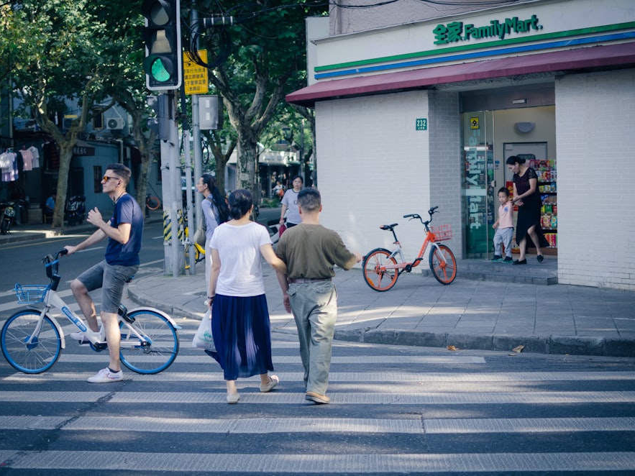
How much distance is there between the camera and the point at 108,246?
723 cm

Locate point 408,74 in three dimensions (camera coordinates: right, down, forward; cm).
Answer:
(165, -295, 1411)

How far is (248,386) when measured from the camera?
706cm

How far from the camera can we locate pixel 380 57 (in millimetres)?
14784

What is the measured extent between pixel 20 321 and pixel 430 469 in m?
4.63

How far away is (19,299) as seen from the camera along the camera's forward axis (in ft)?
25.2

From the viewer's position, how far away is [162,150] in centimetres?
1392

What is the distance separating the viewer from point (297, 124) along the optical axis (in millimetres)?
49034

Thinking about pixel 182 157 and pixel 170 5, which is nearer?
pixel 170 5

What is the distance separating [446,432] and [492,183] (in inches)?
380

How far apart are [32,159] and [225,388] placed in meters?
26.9

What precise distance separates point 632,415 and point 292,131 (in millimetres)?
47725

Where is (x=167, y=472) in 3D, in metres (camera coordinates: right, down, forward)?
(-0.93, 1.45, 4.87)

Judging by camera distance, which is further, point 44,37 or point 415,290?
point 44,37

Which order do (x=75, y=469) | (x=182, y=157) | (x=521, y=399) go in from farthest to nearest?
1. (x=182, y=157)
2. (x=521, y=399)
3. (x=75, y=469)

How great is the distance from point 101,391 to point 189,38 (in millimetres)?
8806

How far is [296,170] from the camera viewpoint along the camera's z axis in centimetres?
7906

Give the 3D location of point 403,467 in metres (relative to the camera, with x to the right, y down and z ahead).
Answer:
(0.53, 1.42, 4.83)

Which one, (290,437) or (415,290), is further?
(415,290)

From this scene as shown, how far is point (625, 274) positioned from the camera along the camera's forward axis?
11.6 meters

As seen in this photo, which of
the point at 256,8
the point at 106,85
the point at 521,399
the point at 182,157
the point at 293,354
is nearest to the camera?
the point at 521,399

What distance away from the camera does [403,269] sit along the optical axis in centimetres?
1223

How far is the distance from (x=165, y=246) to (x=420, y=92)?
5.50 metres
